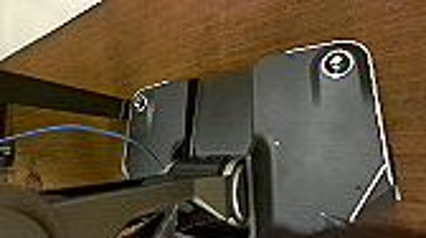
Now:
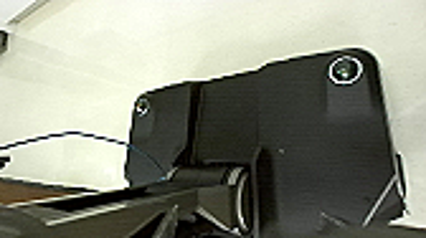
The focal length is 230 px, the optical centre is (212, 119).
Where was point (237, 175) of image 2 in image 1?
[232, 167]
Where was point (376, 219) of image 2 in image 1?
[366, 208]
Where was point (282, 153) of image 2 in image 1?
[277, 145]
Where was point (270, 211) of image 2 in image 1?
[265, 201]
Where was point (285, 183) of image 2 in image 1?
[279, 174]
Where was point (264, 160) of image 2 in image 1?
[260, 152]
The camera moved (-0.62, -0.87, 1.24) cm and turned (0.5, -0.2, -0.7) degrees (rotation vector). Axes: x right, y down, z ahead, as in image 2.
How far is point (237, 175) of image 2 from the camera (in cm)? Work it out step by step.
Same point in image 1: (232, 167)
Lens distortion: small
Without the rotation = (232, 167) rotated by (-0.5, 0.2, 0.7) degrees = (232, 169)
Disparity in y = 169 - 175 = -6 px, too small to triangulate
Estimated depth ≈ 41.5 cm
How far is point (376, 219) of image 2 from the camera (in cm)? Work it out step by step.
Same point in image 1: (366, 208)
Lens distortion: small
Without the rotation = (366, 208) rotated by (-0.5, 0.2, 0.7) degrees = (367, 212)
Disparity in x = 367 - 376 = -9 px, too small to triangulate
Estimated depth ≈ 37.6 cm
